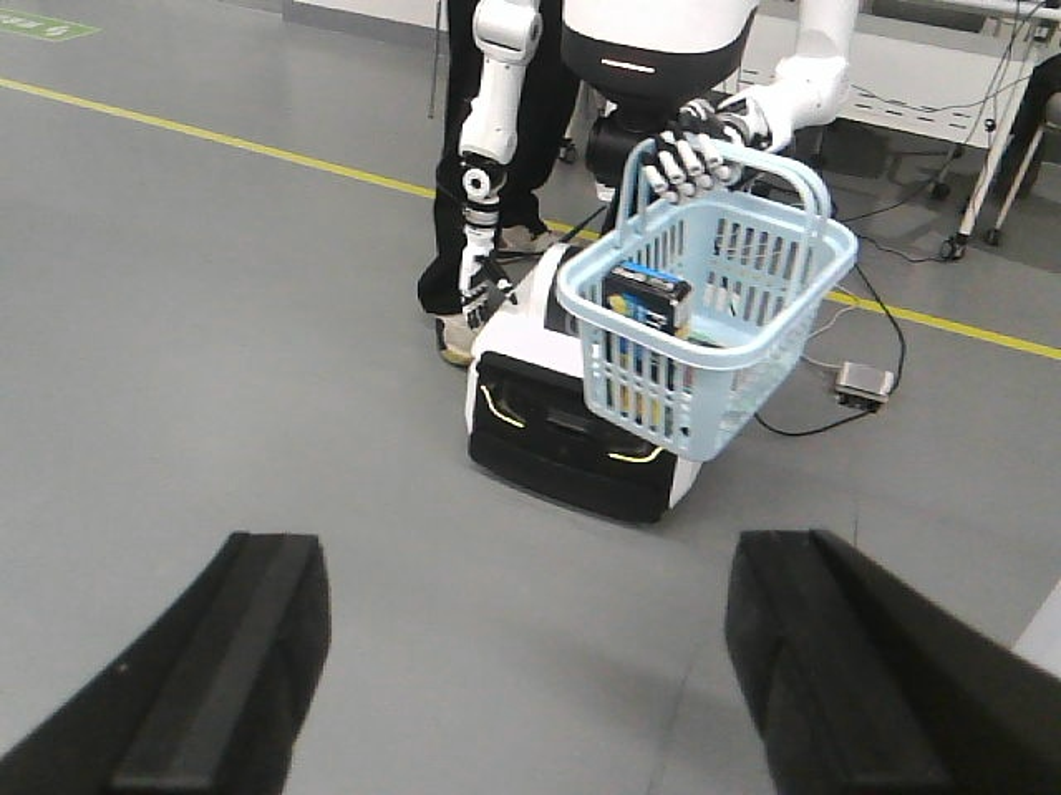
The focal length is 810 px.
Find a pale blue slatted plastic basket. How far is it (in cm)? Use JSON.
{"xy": [760, 260], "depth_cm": 102.6}
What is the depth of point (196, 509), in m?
1.490
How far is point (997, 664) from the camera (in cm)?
9.1
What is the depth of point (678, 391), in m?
0.853
